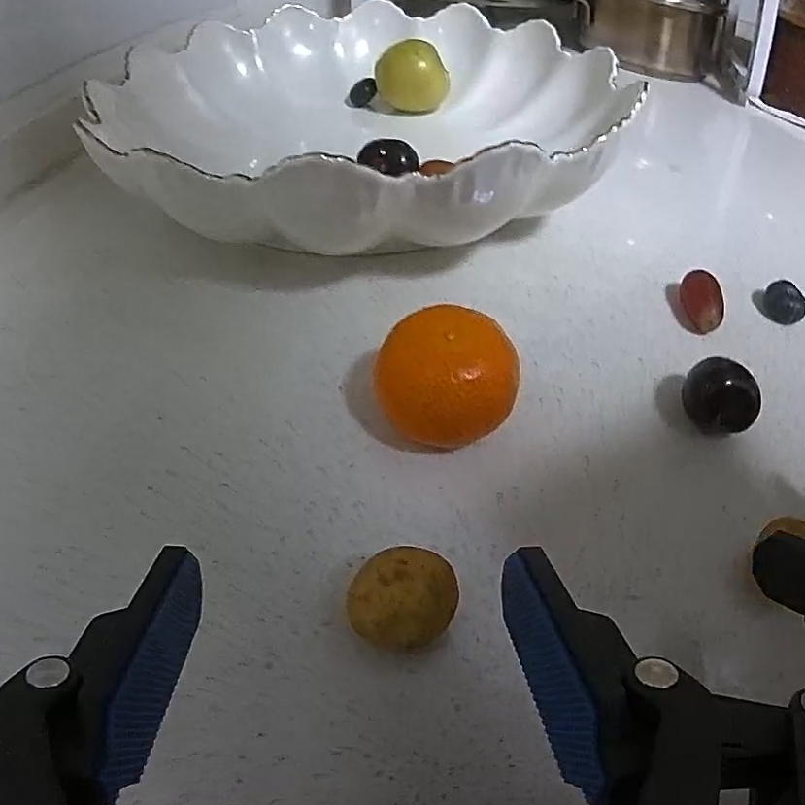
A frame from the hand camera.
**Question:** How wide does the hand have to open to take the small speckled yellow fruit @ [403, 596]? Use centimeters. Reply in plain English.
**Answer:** A gripper closing on the small speckled yellow fruit @ [403, 596] needs an opening of about 2.7cm.

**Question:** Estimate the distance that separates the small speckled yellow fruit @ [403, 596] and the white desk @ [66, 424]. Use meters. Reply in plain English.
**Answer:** Measured point to point, the small speckled yellow fruit @ [403, 596] and the white desk @ [66, 424] are 0.139m apart.

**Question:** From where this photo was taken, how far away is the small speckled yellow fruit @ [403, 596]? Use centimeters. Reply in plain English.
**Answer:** The range from the camera to the small speckled yellow fruit @ [403, 596] is 13.2cm.

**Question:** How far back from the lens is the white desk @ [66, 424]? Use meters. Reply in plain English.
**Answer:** In camera coordinates, the white desk @ [66, 424] has a depth of 0.200m.

